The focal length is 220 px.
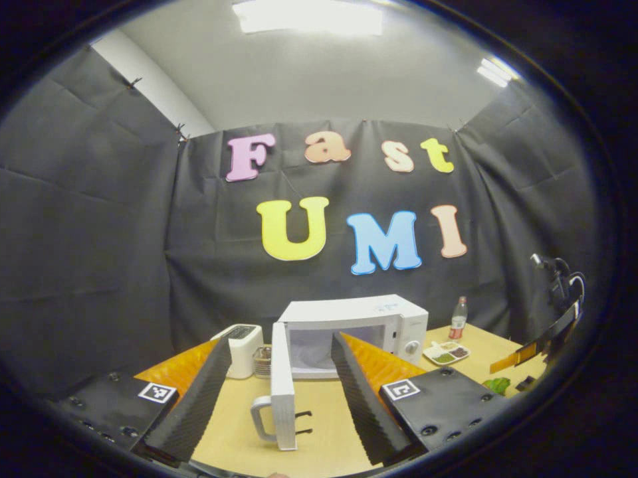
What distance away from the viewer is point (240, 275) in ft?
3.13

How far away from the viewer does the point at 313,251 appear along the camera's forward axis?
1.01m

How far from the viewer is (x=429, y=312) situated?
3.106 feet

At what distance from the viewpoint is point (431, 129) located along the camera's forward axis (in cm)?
128.4

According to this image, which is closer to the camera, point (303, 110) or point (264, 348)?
point (264, 348)

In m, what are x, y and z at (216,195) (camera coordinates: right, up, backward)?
(-0.566, 0.284, -1.068)

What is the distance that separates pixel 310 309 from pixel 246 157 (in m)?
1.05

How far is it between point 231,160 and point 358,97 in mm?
1908

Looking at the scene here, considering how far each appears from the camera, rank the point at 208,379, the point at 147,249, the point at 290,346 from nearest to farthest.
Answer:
the point at 208,379 → the point at 290,346 → the point at 147,249

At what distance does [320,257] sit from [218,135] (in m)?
1.16

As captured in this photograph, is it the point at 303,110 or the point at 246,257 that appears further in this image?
the point at 303,110

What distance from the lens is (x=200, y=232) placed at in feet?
3.18

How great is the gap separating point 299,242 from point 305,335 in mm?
559

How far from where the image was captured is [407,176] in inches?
45.24

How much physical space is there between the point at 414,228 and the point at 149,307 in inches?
55.15

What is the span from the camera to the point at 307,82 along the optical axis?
1.84 meters

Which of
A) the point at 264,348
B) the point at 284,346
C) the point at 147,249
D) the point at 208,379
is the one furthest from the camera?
the point at 147,249

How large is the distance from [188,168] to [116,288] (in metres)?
0.93

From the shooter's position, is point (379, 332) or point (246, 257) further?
point (246, 257)

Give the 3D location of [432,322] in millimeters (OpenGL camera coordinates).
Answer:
(625, -485, -932)

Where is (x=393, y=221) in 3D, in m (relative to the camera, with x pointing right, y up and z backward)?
(0.392, 0.103, -1.066)

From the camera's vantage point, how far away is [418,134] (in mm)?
1256

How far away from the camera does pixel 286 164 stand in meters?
1.14
